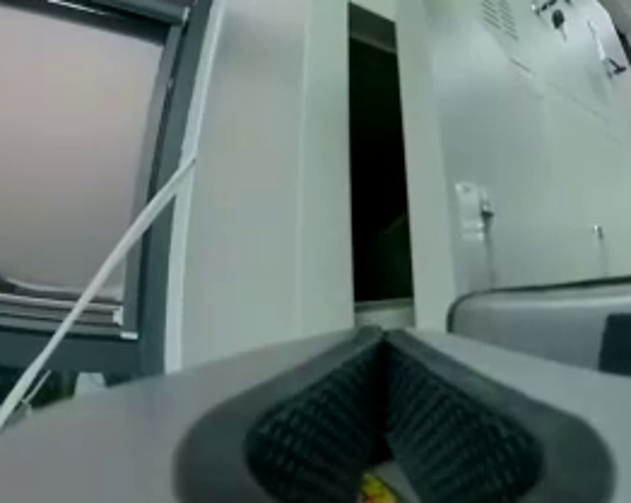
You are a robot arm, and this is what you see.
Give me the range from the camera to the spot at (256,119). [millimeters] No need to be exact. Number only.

263

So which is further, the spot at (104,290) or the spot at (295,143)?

spot at (104,290)

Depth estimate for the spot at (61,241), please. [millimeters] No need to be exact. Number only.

766

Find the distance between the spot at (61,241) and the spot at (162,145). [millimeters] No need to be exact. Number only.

310

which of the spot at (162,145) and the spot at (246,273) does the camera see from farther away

spot at (162,145)

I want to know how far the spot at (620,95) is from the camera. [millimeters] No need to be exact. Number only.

503

